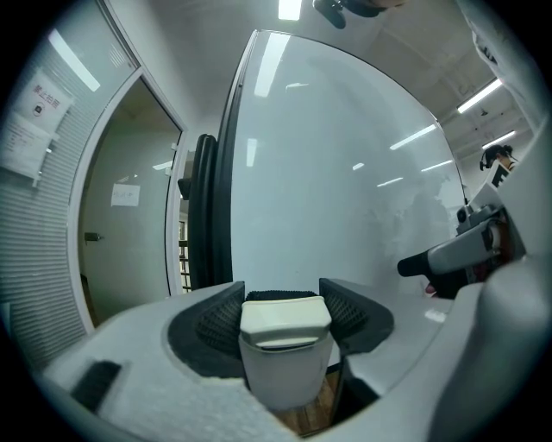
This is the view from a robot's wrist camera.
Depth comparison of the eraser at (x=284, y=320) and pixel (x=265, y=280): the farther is pixel (x=265, y=280).
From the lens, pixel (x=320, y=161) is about 5.7 inches away.
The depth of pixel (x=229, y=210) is 4.7 inches.
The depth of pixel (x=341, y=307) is 2.5 inches.
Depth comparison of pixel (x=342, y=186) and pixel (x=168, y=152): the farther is pixel (x=168, y=152).
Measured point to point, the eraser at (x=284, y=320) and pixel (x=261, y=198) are 4.1 inches apart.
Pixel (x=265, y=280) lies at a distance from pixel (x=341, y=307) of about 3.0 inches.
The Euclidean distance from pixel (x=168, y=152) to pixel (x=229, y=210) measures 65.7 inches.
